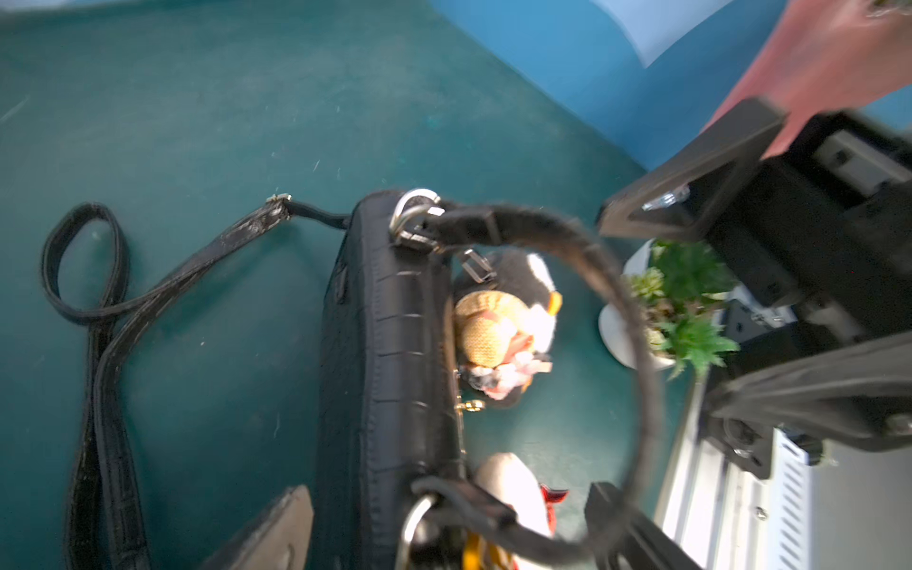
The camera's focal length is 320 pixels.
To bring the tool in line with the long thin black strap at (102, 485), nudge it left.
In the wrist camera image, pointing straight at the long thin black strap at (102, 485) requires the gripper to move down.
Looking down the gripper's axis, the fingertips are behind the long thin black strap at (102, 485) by 0.045 m.
